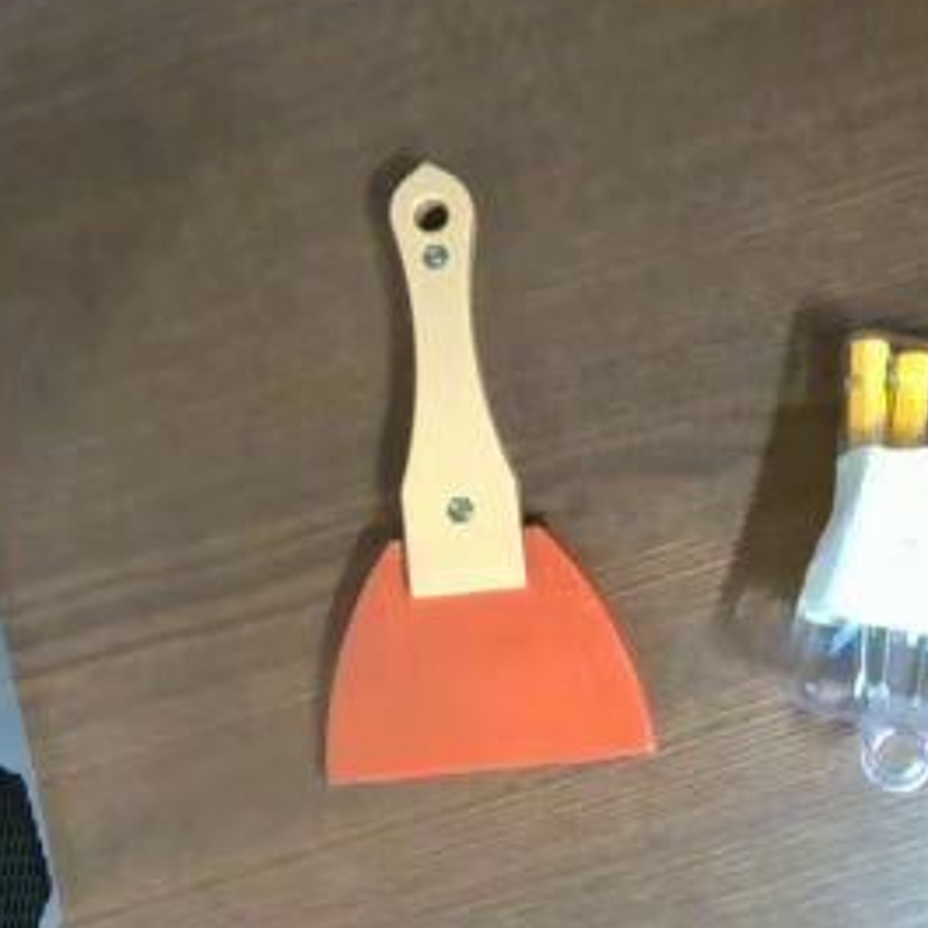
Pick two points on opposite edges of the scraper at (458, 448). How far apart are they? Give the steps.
Actual size: about 18.2 cm
Opposite edges: (428, 165), (492, 768)
Size in pixels = sqrt((492 - 428)^2 + (768 - 165)^2) = 606 px
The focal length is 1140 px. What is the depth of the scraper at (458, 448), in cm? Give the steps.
Distance = focal length * actual size / size in pixels = 1140 * 18.2 / 606 = 34.2 cm
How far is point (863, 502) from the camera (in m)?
0.316
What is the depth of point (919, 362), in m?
0.334
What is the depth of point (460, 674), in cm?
33.6
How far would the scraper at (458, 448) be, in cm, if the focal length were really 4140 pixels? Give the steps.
Distance = focal length * actual size / size in pixels = 4140 * 18.2 / 606 = 124.3 cm
